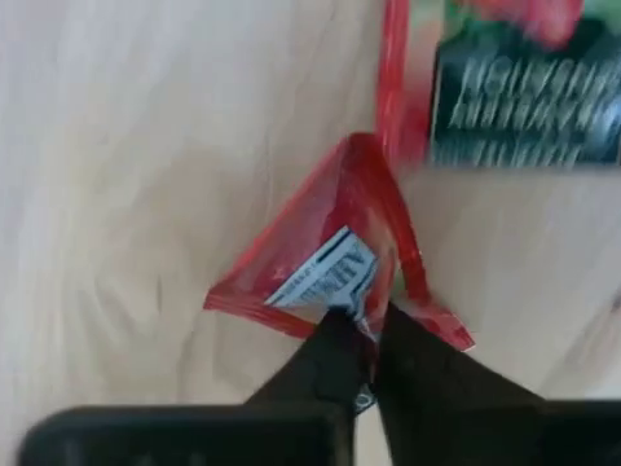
From the camera's point of view, is pixel 501,161 more than 9 centimetres away? Answer in JSON.
=> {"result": false}
How far off is pixel 437,359 from whoever took this picture, in centimeters? Answer in JSON.
=> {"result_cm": 6.9}
I want to know how far pixel 417,97 is from the camera. Report lengths in centimeters. Answer in JSON.
=> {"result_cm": 6.6}
How far away from the viewer does pixel 590,214 sit, in centimeters? Answer in JSON.
=> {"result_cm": 7.0}
Between pixel 613,104 and pixel 501,161, what's the distance, in centimeters? Answer in JSON.
=> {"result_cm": 1.8}
Is pixel 492,122 more distant from the camera than 10 centimetres? Answer in JSON.
=> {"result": false}
